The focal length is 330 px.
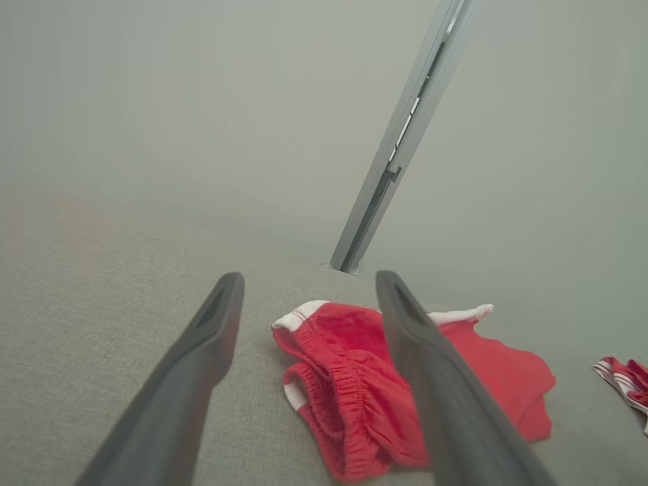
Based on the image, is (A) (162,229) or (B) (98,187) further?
(B) (98,187)

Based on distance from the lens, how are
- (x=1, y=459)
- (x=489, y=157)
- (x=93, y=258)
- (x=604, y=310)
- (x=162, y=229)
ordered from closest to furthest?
(x=1, y=459)
(x=93, y=258)
(x=162, y=229)
(x=489, y=157)
(x=604, y=310)

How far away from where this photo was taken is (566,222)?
699 millimetres

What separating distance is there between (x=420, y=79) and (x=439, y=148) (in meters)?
0.13

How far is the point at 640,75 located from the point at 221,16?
74.2 centimetres

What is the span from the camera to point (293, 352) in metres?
0.24

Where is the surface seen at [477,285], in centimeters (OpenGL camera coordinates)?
(34.8, -9.7, -76.7)

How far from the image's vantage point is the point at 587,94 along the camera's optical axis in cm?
59.5

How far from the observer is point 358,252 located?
73.7cm

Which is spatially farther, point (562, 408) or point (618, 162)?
point (618, 162)

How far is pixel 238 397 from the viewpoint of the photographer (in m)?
0.22

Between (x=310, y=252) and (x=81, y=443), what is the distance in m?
0.58

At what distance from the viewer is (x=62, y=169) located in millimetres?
642

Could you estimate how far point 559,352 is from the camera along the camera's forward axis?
48.7cm

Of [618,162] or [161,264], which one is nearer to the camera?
[161,264]

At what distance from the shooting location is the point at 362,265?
75.3cm

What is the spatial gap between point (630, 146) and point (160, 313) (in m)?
0.85

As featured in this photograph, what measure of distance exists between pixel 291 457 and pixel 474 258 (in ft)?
2.13

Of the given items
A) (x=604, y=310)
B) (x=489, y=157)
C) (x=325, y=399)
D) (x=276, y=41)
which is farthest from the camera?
(x=604, y=310)

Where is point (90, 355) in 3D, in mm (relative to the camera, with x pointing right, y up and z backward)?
(-151, -73, -207)

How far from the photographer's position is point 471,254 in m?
0.73

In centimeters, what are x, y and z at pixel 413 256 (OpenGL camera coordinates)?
(19.5, -3.0, -73.9)

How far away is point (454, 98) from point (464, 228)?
262 millimetres
